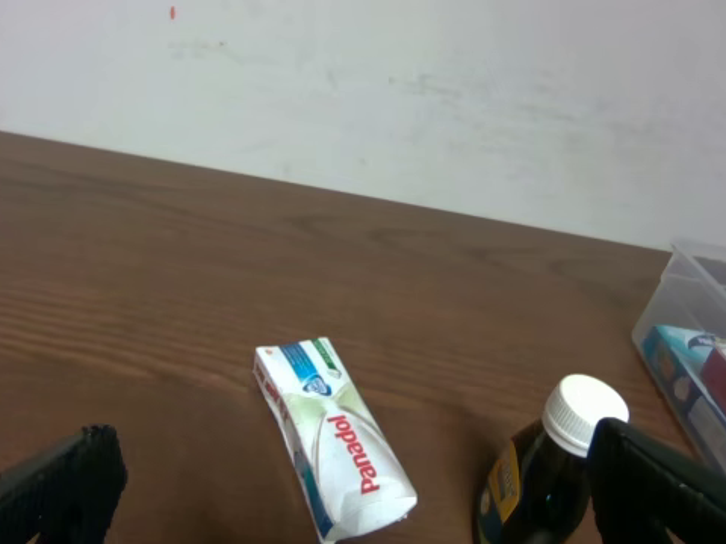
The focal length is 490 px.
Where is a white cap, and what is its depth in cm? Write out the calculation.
Location: (584, 401)
Opposite edges: (554, 440), (608, 385)
Size in pixels = sqrt((608 - 554)**2 + (440 - 385)**2) = 77 px
Real size ~ 3.5 cm
Depth = focal length * real size / size in pixels = 490 * 3.5 / 77 = 22.3 cm
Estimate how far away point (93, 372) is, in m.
0.315
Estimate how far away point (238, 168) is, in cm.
61.0
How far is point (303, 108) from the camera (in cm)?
56.6
